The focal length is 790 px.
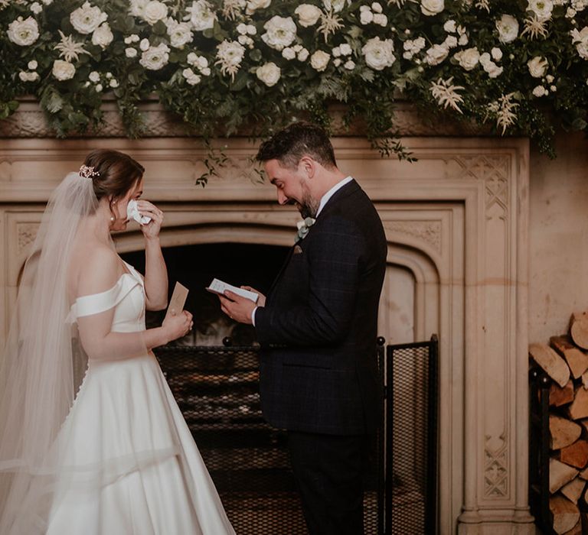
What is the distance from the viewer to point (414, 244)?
11.9 feet

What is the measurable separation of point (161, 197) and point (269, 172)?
0.89 metres

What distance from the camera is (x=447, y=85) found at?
3.21 m

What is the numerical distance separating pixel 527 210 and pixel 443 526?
59.5 inches

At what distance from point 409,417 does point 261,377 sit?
46.8 inches

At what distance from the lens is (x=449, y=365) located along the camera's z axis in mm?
3635

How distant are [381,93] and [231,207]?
2.77ft

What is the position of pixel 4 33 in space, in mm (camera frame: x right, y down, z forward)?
(-1132, -917, 3080)

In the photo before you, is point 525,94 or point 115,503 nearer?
point 115,503

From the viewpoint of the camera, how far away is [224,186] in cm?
350

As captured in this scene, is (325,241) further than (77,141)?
No

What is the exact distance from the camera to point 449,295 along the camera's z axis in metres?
3.64

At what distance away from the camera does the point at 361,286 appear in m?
2.60

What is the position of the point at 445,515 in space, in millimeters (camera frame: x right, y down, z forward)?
(707, 1155, 3666)

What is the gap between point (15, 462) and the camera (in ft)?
8.48

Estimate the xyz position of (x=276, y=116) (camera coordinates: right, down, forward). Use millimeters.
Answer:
(-72, -633, 3299)

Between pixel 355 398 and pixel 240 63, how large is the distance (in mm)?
1425

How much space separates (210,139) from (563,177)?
174 cm

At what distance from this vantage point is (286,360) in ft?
8.84

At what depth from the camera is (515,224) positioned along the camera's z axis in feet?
11.7
